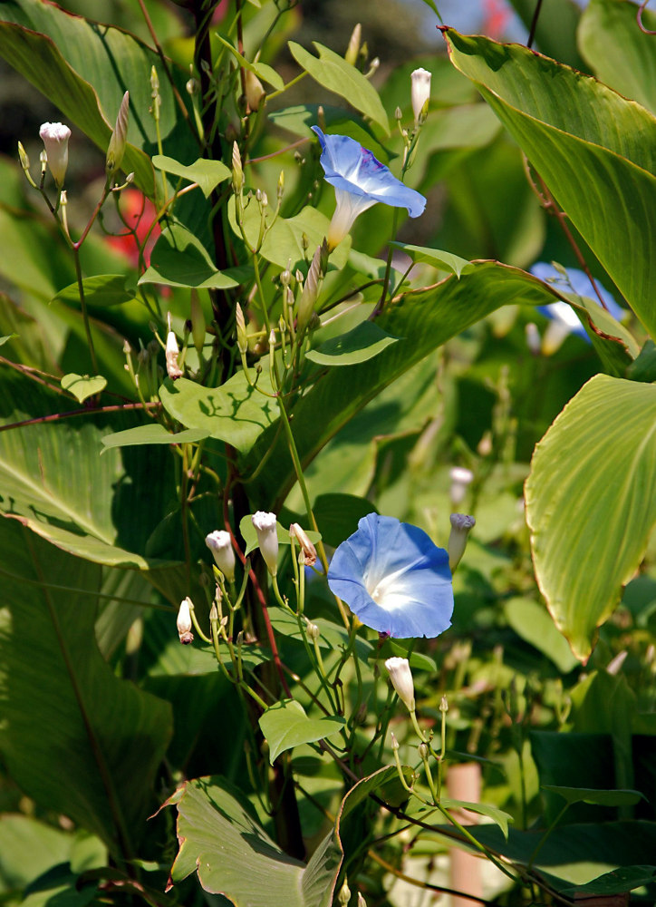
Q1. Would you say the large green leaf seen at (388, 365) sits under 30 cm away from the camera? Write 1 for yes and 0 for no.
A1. 0

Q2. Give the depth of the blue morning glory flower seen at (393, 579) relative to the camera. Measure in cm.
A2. 75.9 cm from the camera.

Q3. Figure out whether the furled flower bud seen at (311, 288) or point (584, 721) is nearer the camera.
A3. The furled flower bud seen at (311, 288), it seems.

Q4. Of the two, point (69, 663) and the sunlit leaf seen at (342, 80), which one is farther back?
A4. Point (69, 663) is further away.

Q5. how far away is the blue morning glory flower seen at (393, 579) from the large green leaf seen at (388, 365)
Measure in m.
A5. Just about 0.133 m.

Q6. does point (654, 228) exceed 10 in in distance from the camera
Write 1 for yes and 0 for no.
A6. 1

